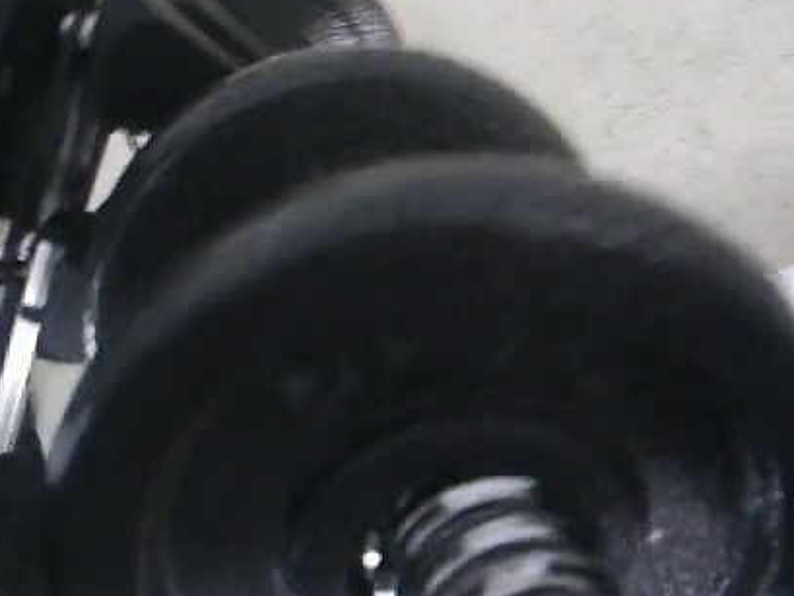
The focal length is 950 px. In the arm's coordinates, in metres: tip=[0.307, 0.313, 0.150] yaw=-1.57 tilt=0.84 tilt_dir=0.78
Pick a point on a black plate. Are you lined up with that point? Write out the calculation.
Black plate: at (418, 305)
Where the gripper would land if it went straight down: (429, 518)
Offset right in the image ≈ 0.019 m
Offset up in the image ≈ 0.022 m
Image right, in the arm's axes = (cos(yaw), sin(yaw)) = (cos(-1.57), sin(-1.57)) = (0.001, -1.000)
Image up, in the arm's axes = (-sin(yaw), cos(yaw)) = (1.000, 0.001)
Move = offset right × image right + offset up × image up = 0.019 × (0.001, -1.000) + 0.022 × (1.000, 0.001) = (0.022, -0.019) m
Goal = tip + move = (0.307, 0.313) + (0.022, -0.019) = (0.329, 0.294) m
Distance to move = √(0.022² + (-0.019)²) = 0.029 m
Lined up (within 0.02 m)? 0.029 ≥ 0.02, so no
